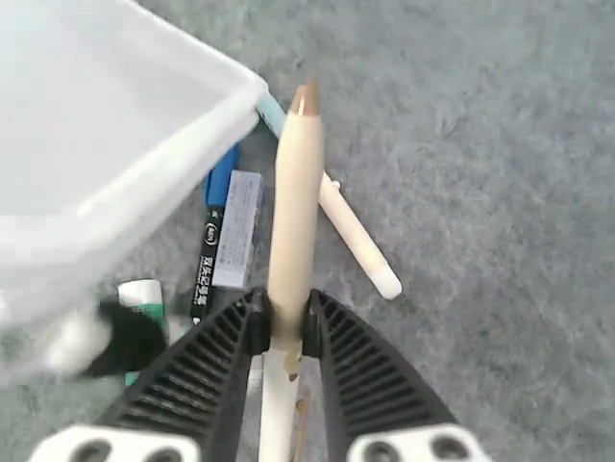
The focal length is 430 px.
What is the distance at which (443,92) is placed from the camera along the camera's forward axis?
9.93 inches

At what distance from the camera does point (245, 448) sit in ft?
0.659

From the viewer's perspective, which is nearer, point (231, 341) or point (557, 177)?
point (231, 341)

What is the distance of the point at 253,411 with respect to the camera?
0.667 feet

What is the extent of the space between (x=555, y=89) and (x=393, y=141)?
0.330 ft

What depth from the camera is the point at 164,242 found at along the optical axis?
0.228 metres

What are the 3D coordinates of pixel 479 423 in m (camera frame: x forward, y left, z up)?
(0.203, -0.075, -0.089)

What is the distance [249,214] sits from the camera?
218 millimetres

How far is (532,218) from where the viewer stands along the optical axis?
0.750 ft

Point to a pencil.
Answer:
[296, 192]

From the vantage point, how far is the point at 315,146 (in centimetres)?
9.8

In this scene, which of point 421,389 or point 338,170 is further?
point 338,170

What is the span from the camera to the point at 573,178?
23.5 centimetres

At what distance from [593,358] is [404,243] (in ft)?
0.343

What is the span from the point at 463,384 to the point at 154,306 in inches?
5.98

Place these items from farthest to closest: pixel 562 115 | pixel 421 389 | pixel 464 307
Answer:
pixel 562 115
pixel 464 307
pixel 421 389

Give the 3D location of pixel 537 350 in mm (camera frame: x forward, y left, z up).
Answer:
(210, -107, -58)

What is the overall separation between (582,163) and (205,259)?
209mm
